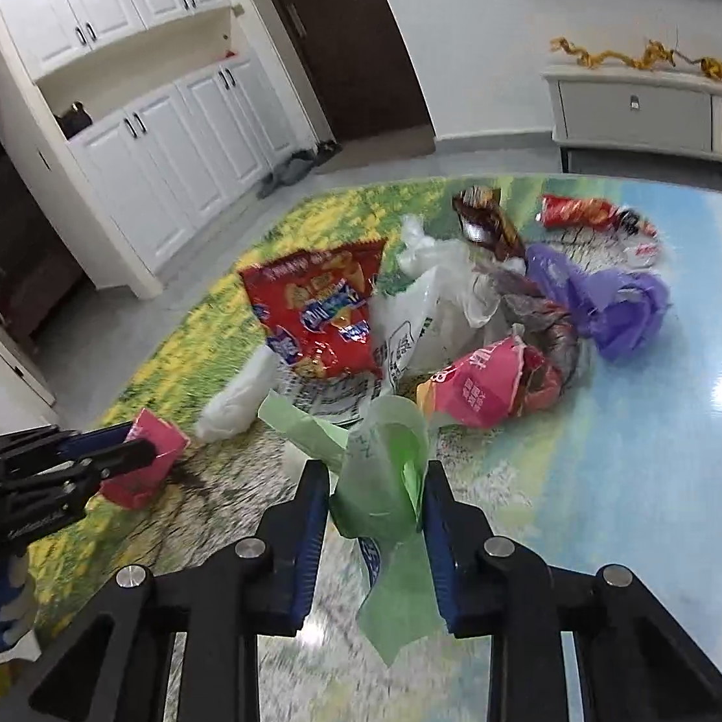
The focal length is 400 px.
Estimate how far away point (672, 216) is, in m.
0.241
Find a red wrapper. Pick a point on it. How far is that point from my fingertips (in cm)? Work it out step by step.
Where the fingertips would meet: at (375, 481), depth ≈ 12.9 cm
Red wrapper: at (308, 299), depth ≈ 19.5 cm
Forward = object depth - fingertip depth = 19.5 - 12.9 = 6.6 cm
Right of the fingertips ≈ -3.3 cm
Down from the fingertips ≈ -7.3 cm
Total distance = √(forward² + right² + down²) = √(6.6² + (-3.3)² + (-7.3)²) = 10.4 cm
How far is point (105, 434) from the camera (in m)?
0.221
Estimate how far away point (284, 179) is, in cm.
217.7
